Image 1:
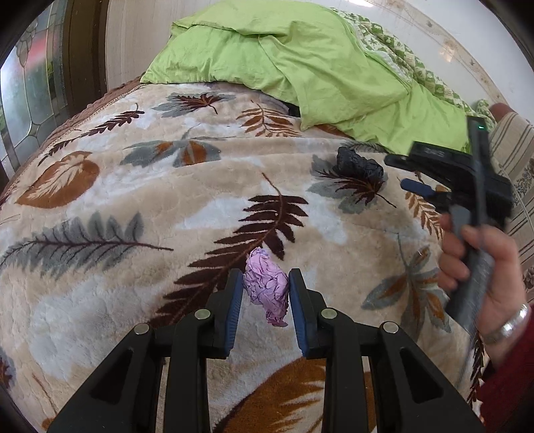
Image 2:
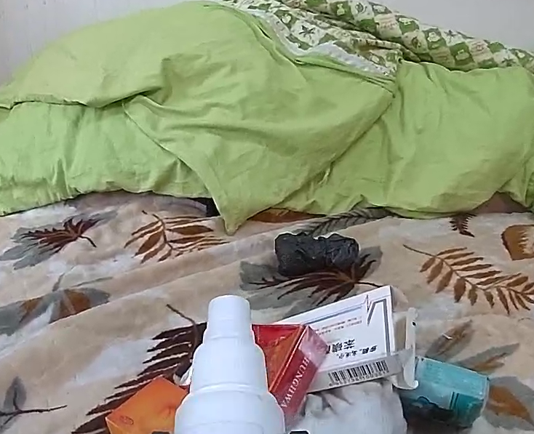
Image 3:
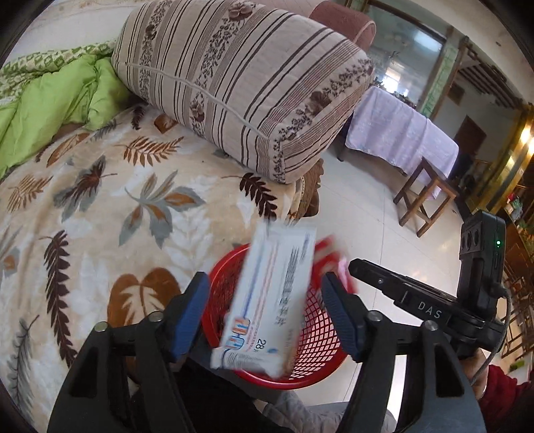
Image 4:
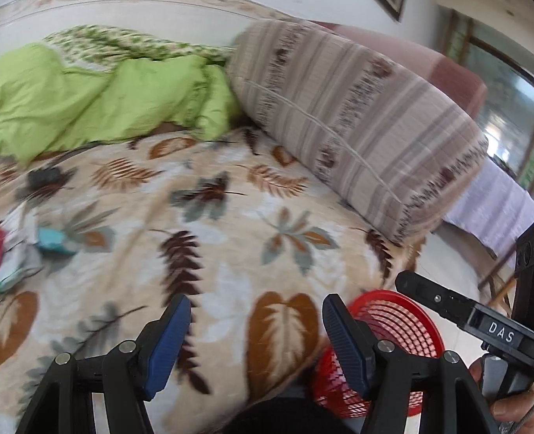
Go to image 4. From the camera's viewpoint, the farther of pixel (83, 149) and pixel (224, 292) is pixel (83, 149).
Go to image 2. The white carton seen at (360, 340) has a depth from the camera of 23 cm.
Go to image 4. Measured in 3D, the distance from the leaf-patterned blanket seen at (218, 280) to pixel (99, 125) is 57 cm.
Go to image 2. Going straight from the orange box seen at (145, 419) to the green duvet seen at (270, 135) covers 42 cm.
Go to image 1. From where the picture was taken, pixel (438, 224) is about 28 cm away.
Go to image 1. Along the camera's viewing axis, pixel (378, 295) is 17 cm out.
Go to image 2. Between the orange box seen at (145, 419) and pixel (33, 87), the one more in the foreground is the orange box seen at (145, 419).
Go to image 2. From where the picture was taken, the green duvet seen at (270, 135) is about 58 cm away.
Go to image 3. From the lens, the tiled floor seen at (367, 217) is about 123 cm away.
